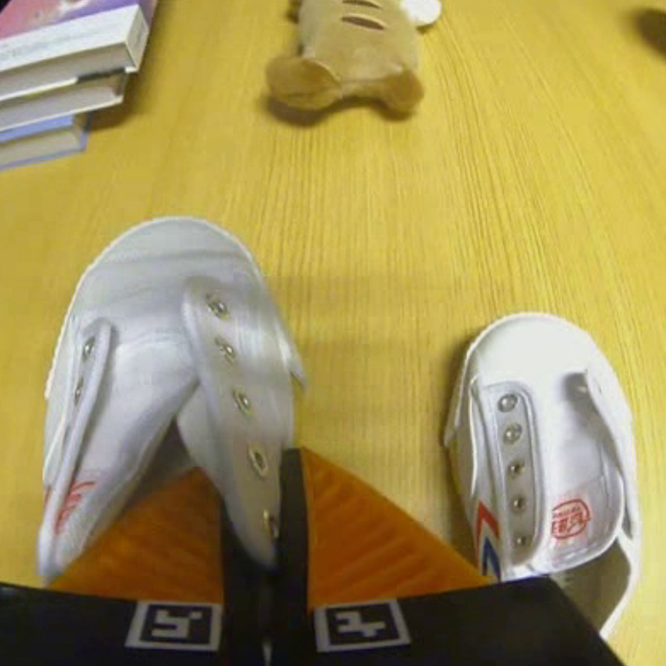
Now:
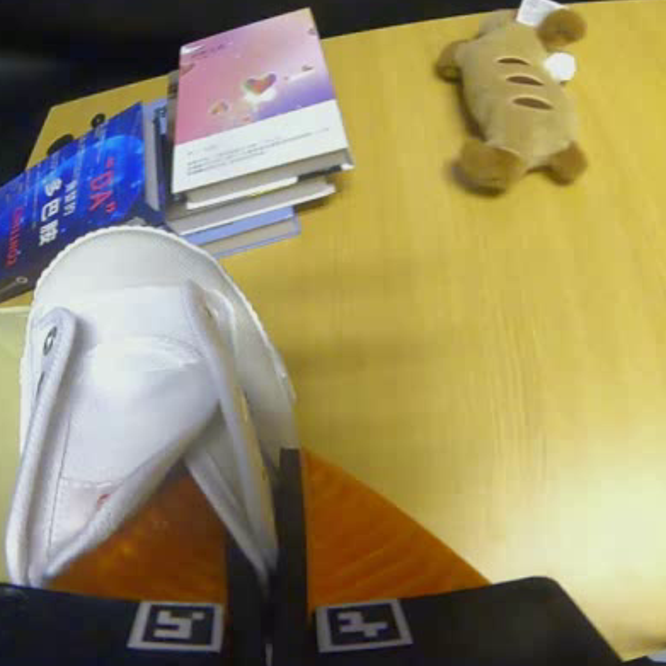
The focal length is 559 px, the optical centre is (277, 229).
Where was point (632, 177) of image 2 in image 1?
[483, 120]
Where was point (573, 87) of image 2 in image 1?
[434, 32]
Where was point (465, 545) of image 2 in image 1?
hidden
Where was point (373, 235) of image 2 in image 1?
[156, 154]
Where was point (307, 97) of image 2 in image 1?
[113, 4]
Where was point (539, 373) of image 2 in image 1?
[306, 326]
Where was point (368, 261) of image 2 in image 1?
[139, 183]
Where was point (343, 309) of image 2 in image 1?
[94, 230]
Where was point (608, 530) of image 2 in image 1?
hidden
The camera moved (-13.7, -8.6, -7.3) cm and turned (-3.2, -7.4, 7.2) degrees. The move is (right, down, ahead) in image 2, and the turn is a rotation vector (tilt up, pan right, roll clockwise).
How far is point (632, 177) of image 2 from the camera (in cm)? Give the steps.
Match in image 1: (483, 120)
Lens distortion: too large to triangulate
Depth by eye: about 44.8 cm
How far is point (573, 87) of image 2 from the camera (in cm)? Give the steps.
Match in image 1: (434, 32)
Lens distortion: too large to triangulate
Depth by eye: about 53.1 cm
